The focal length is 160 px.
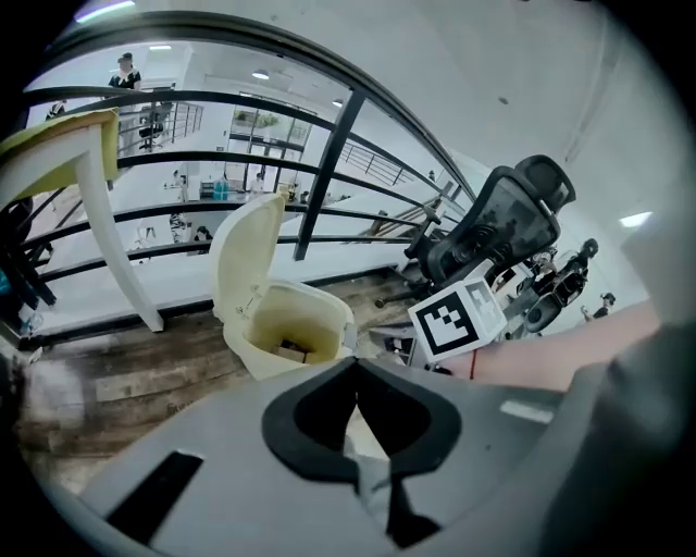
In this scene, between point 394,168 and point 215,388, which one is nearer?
point 215,388

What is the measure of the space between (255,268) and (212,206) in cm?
41.2

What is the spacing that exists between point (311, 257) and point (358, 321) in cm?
47.9

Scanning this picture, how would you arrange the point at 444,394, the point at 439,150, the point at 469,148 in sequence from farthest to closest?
the point at 469,148
the point at 439,150
the point at 444,394

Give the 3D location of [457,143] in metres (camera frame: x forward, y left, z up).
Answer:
(3.065, -2.768, 3.447)

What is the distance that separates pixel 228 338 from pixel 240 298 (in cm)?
8.8

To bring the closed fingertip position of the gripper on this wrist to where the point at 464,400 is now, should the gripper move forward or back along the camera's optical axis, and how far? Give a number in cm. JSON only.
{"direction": "back", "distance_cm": 6.3}

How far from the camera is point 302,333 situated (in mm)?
574

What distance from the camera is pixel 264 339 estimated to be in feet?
1.814

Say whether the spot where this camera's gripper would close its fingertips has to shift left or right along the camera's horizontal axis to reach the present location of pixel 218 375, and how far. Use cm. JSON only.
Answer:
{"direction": "left", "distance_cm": 50.3}

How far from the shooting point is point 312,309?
458 millimetres

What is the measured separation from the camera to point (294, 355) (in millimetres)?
587

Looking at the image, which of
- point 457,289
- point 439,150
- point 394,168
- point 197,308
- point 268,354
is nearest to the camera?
point 457,289

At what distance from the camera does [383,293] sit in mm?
1195

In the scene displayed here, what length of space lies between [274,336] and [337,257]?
677 mm

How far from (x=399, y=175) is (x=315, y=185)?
5067 mm

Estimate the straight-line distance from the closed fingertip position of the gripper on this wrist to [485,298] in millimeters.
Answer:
145

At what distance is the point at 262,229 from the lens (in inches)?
9.34

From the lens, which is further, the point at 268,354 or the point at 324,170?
the point at 324,170

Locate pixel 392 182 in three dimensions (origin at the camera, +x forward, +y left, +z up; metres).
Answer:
(4.852, -1.392, 3.103)

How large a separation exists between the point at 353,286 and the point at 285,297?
712mm

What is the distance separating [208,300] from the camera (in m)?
0.573

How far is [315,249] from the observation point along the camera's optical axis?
1071mm

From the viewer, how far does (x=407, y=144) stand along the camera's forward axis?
12.923ft

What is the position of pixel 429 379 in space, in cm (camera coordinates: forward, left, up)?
(6.8, -3.9, -5.0)

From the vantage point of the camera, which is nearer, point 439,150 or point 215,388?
point 215,388

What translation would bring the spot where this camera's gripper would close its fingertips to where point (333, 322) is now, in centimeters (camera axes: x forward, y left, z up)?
(34.7, 5.4, -7.6)
